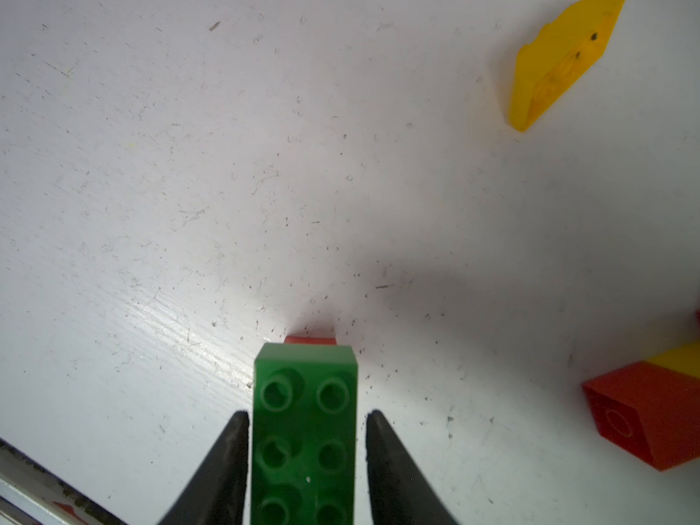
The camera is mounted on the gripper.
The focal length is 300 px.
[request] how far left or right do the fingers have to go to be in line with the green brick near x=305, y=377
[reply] 0.1 cm left, more or less.
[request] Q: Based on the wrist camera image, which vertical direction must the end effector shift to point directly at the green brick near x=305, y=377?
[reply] Up, toward the green brick near x=305, y=377.
